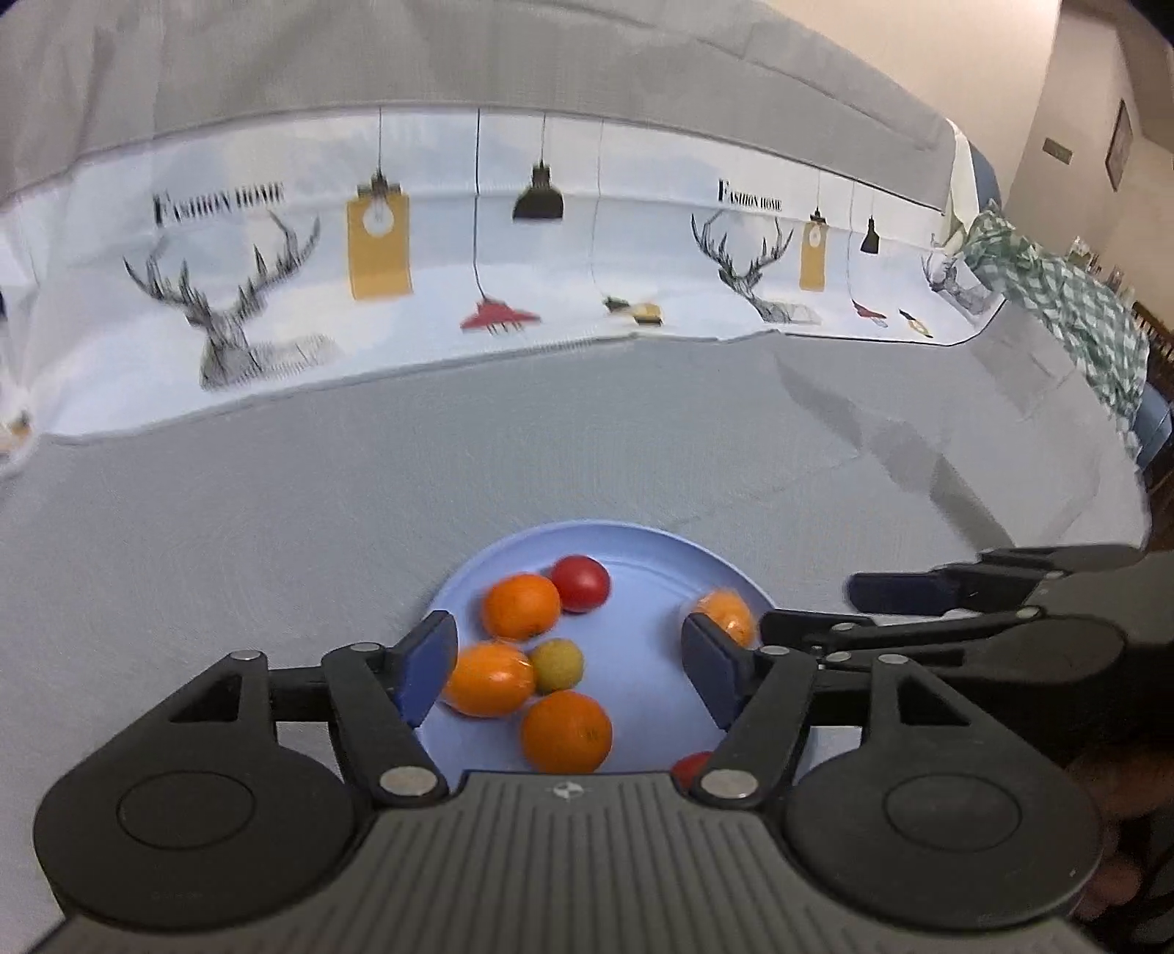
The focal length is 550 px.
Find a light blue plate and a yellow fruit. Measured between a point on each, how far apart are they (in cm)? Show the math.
Light blue plate: at (629, 641), depth ≈ 27.9 cm
Yellow fruit: at (556, 660), depth ≈ 24.1 cm
Offset across the image ≈ 3.7 cm
Depth offset = 27.9 - 24.1 = 3.8 cm
Total distance = √(offset across the image² + depth offset²) = √(3.7² + 3.8²) = 5.3 cm
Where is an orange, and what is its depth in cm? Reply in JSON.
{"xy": [564, 726], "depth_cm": 20.9}
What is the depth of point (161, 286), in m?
0.366
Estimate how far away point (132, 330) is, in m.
0.361
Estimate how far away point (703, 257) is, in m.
0.634
